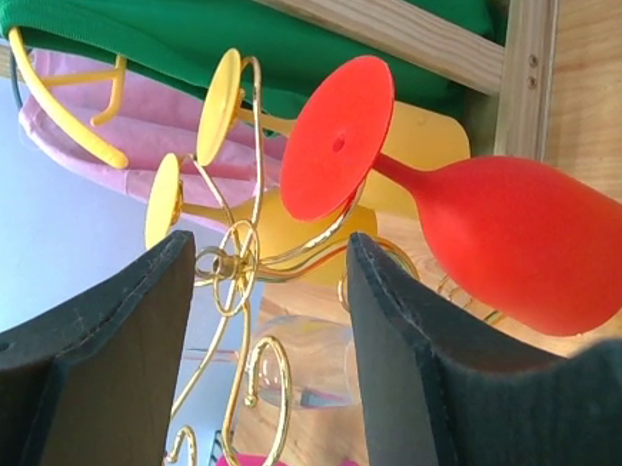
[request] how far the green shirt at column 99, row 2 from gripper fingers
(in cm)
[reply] 28.7
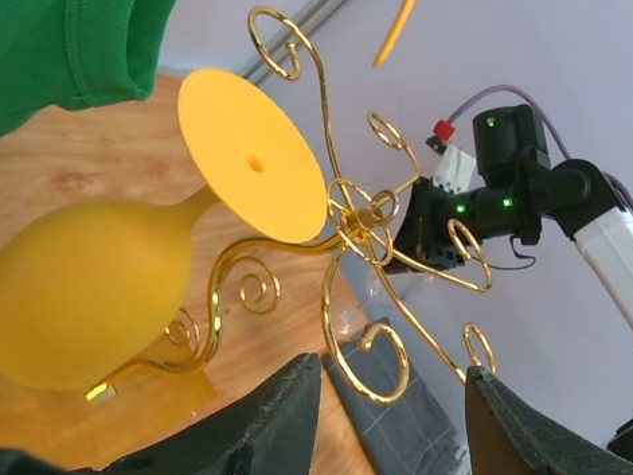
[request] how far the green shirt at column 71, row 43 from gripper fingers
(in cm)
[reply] 20.0
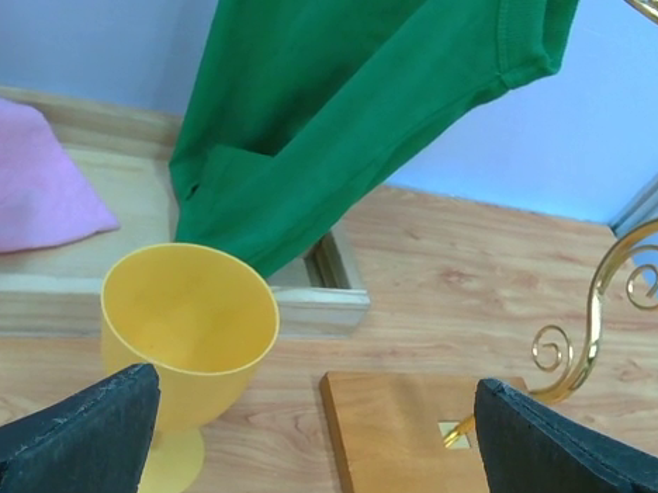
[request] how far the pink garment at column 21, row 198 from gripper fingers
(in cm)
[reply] 40.9
